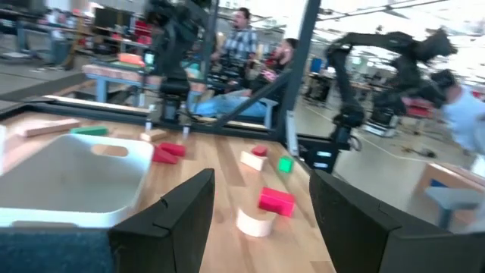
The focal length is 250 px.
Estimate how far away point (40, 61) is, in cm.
397.5
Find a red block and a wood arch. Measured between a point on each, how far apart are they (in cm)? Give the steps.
Red block: pixel (276, 200), depth ≈ 43.8 cm
Wood arch: pixel (254, 222), depth ≈ 36.7 cm
Gap across the image ≈ 4.5 cm
Depth gap = 43.8 - 36.7 = 7.1 cm
Total distance = √(gap across the image² + depth gap²) = √(4.5² + 7.1²) = 8.4 cm
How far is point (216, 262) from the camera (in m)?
0.313
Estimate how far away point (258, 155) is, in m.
0.653
